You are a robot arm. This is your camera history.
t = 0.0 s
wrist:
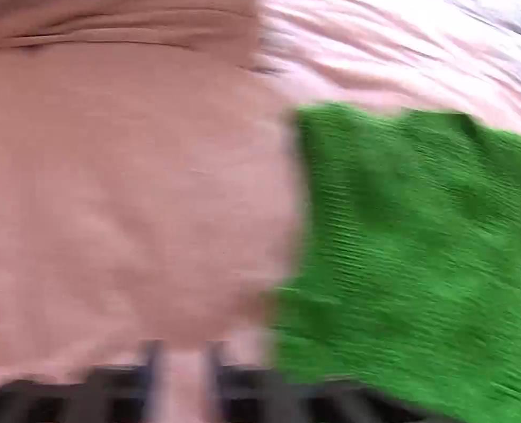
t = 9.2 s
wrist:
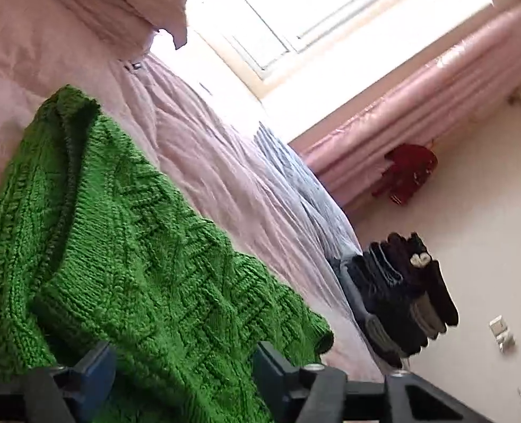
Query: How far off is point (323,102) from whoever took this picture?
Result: About 248.2 centimetres
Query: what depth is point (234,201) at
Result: About 65.1 centimetres
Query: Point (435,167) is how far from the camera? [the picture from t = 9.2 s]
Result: About 264.7 centimetres
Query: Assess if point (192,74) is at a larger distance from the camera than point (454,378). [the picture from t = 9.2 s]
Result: No
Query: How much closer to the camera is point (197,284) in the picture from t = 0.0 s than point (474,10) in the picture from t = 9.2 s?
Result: 190.9 centimetres
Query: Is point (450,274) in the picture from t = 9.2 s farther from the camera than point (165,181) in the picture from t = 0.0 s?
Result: Yes
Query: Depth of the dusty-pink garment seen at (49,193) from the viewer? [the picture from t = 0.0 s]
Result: About 22.6 centimetres
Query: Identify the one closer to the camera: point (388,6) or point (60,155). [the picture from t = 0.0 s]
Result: Point (60,155)
